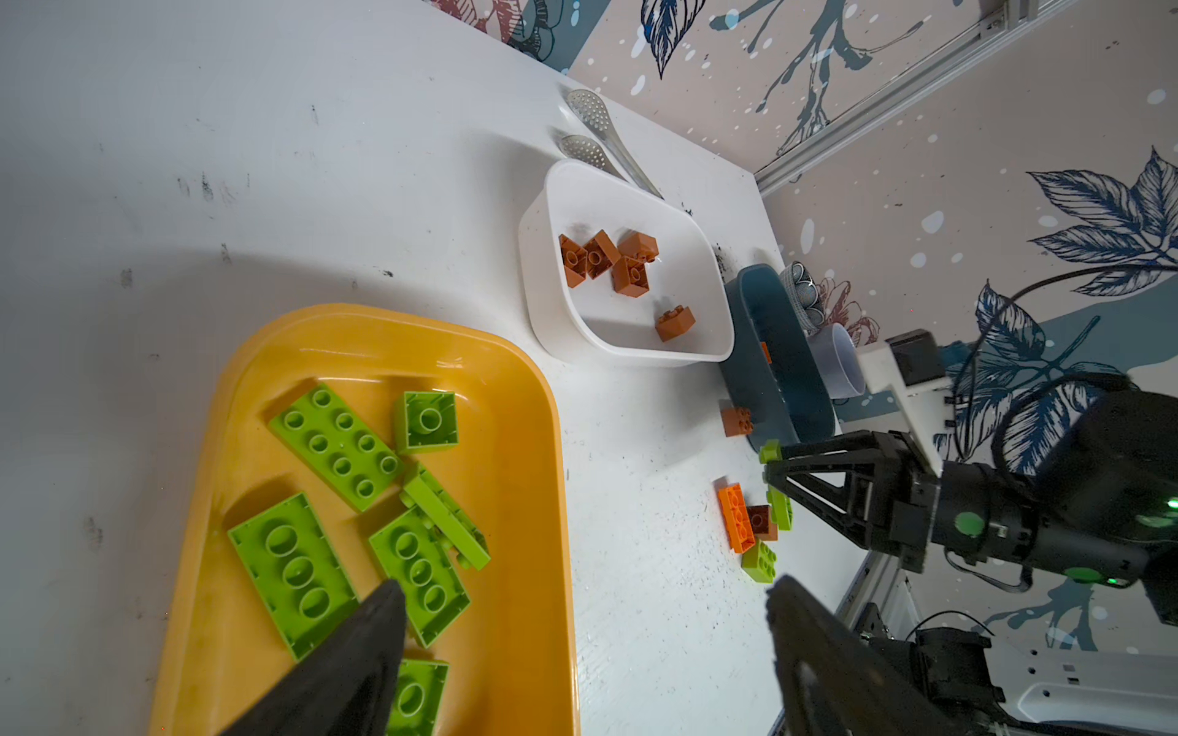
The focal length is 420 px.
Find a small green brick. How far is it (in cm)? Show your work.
Pixel: (407, 545)
Edge pixels: (394, 519), (447, 627)
Size in the image = √((447 − 394)² + (627 − 519)²) = 120 px
Physical size ≈ 6.4 cm
Depth = focal length × physical size / size in the image = 420 × 6.4 / 120 = 22.4 cm
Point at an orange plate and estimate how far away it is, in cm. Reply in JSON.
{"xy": [378, 354], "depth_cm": 23.6}
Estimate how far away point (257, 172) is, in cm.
24.8
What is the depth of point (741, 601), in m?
0.44
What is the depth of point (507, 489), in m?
0.28
